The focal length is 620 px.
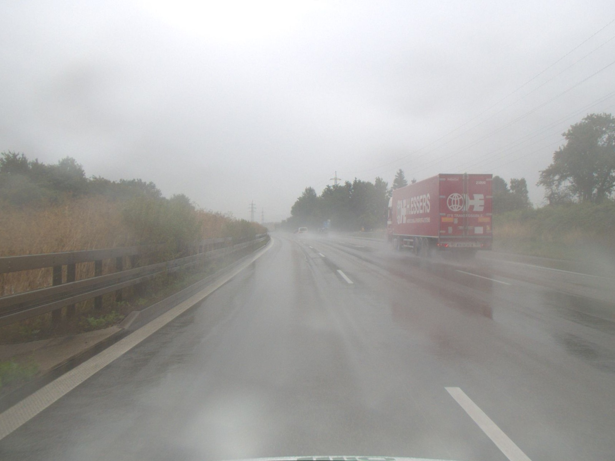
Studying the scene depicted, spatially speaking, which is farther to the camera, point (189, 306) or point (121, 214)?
point (121, 214)

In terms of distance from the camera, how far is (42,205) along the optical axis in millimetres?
10854

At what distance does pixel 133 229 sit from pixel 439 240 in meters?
18.0

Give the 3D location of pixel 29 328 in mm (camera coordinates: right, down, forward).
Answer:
(-4125, 1392, 9271)

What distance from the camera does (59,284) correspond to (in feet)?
31.2

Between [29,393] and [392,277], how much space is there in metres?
23.7

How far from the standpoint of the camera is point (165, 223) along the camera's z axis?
15794 millimetres

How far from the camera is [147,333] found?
9.34 metres

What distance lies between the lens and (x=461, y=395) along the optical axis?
5.81 metres

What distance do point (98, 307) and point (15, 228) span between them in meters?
2.45

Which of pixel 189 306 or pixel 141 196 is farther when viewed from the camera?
pixel 141 196

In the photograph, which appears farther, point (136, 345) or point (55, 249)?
point (55, 249)

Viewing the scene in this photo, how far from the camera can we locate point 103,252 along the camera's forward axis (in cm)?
1066

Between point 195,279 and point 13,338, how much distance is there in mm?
8263

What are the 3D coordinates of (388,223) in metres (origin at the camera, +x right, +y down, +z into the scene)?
(3.82, -0.33, 29.04)

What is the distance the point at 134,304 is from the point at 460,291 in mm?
19243

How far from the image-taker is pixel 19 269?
24.9 ft

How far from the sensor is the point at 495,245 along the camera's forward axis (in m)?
28.7

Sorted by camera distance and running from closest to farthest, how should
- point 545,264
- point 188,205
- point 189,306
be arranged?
point 189,306
point 188,205
point 545,264

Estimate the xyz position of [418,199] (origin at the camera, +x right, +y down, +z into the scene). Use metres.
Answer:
(5.14, -1.39, 28.82)

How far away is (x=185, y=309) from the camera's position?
12.0 m

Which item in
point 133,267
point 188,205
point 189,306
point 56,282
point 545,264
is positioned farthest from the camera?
point 545,264

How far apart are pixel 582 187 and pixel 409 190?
58.3m
